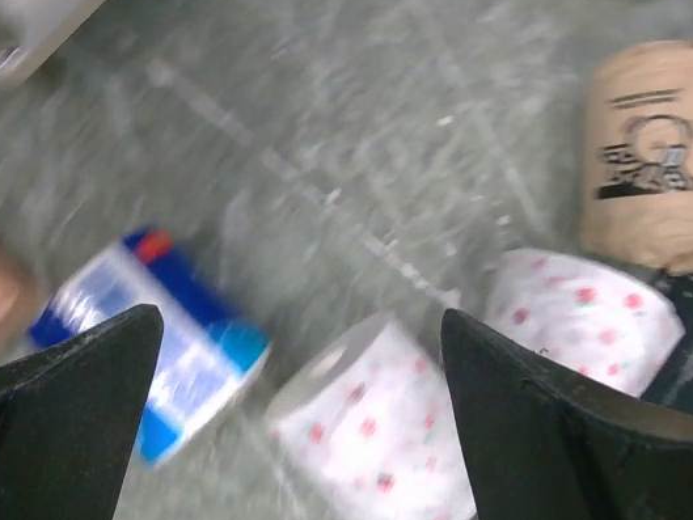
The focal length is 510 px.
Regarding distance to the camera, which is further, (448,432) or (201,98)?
(201,98)

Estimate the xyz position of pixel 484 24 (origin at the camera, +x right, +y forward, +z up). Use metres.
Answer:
(0.116, 0.437, 0.199)

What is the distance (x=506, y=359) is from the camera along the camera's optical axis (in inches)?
4.05

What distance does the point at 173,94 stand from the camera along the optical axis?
389mm

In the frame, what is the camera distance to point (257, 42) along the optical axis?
40.3 cm

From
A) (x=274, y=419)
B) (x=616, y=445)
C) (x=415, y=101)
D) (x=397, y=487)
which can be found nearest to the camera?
(x=616, y=445)

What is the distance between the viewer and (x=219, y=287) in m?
0.39

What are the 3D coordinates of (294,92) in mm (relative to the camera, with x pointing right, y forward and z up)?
(-42, 405, 133)

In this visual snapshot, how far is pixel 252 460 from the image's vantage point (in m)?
0.38

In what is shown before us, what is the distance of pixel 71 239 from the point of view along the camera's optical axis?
37.0 cm

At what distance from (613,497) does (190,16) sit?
428 mm

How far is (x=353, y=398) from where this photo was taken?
0.29 meters

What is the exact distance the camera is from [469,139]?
427 millimetres

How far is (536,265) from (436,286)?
88mm

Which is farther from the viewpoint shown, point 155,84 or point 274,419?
point 155,84

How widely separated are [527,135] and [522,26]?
95 mm

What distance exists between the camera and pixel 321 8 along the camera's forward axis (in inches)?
16.29

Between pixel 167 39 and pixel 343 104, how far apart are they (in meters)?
0.15

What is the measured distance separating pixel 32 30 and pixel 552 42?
0.40m

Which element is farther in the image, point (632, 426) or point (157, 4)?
point (157, 4)

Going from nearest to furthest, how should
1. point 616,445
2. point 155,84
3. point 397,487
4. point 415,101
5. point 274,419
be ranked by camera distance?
point 616,445 < point 397,487 < point 274,419 < point 155,84 < point 415,101

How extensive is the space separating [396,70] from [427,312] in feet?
0.65

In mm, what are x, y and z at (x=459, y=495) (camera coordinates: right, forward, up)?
(66, 302, -138)
